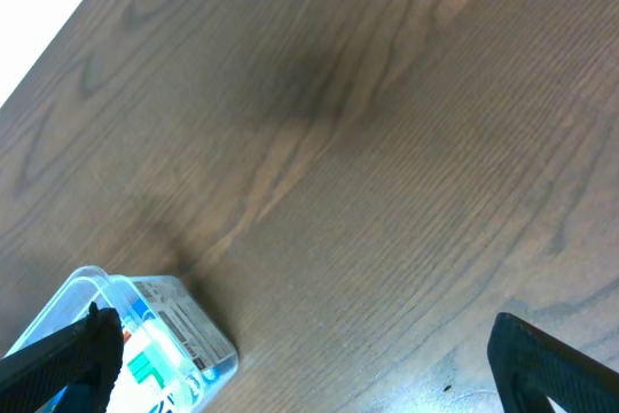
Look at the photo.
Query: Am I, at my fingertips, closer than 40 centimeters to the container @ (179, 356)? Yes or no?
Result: yes
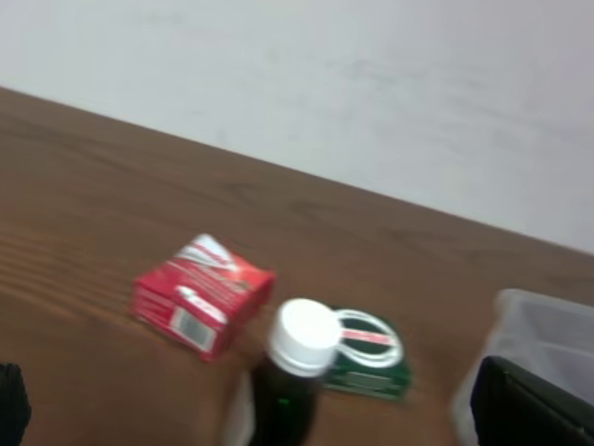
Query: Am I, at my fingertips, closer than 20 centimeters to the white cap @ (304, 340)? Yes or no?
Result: yes
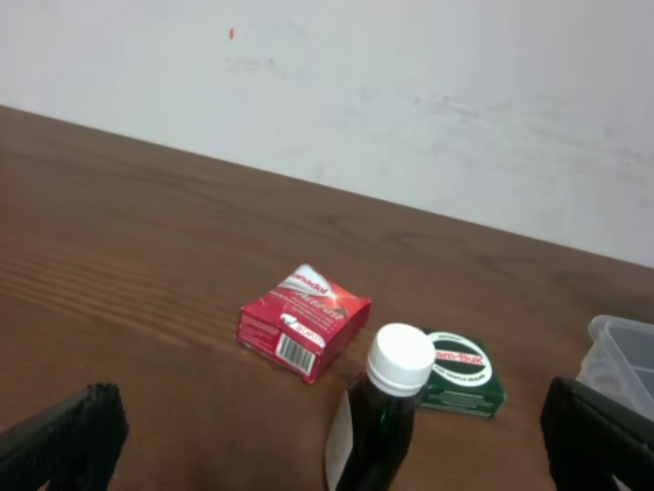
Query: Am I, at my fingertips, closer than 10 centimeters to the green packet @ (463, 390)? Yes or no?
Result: no
